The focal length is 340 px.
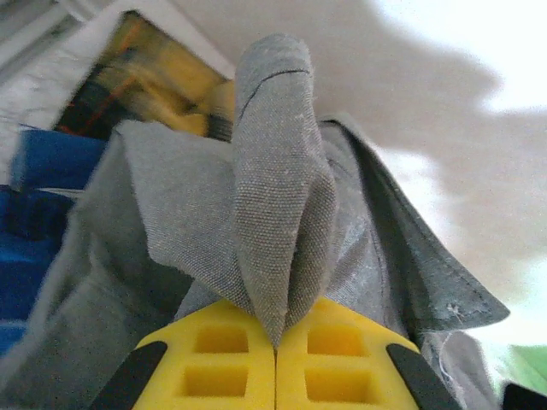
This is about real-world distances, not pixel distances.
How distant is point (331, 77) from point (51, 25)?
9.12 inches

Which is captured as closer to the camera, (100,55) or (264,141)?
(264,141)

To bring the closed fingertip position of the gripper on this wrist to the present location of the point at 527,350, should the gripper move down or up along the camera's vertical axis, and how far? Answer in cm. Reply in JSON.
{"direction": "down", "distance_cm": 26.3}

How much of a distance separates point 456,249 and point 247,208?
484mm

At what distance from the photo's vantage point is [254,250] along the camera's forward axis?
2.62 inches

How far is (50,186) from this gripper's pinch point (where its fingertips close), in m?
0.15

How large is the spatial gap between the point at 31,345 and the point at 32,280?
3.3 cm

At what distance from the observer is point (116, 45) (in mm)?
244

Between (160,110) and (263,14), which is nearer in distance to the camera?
(160,110)

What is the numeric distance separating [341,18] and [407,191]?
0.22m

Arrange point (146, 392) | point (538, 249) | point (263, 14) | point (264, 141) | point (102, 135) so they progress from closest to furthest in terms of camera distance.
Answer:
point (146, 392), point (264, 141), point (102, 135), point (263, 14), point (538, 249)

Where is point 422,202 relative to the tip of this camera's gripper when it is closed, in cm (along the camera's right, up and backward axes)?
(18.4, 3.0, -31.5)

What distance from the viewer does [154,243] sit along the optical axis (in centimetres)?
8.7

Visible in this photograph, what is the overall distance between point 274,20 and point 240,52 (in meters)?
0.05

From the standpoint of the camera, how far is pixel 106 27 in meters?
0.26

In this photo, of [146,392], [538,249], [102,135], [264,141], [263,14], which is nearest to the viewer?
[146,392]

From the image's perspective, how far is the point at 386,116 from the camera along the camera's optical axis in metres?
0.33

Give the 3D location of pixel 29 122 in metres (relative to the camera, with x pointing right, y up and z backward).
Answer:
(-0.156, 0.052, -0.212)

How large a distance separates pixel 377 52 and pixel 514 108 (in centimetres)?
12.3

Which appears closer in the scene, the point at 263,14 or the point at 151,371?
the point at 151,371

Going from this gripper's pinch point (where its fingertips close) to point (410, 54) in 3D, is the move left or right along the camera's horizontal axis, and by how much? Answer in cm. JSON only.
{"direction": "right", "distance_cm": 11.0}

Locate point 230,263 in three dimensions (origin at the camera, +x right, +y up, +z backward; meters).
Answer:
(-0.009, -0.013, -0.074)

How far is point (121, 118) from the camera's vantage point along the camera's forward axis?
223 mm

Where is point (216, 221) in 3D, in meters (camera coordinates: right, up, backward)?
(-0.014, -0.004, -0.082)

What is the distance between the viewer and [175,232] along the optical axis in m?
0.09

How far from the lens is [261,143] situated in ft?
0.24

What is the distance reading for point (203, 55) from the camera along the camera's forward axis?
31.4 centimetres
